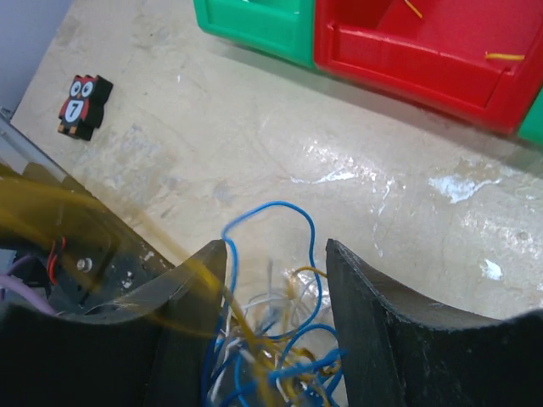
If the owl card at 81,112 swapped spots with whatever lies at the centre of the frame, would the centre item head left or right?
left
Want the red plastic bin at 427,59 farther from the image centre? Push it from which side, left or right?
left
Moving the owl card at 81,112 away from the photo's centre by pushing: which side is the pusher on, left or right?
right
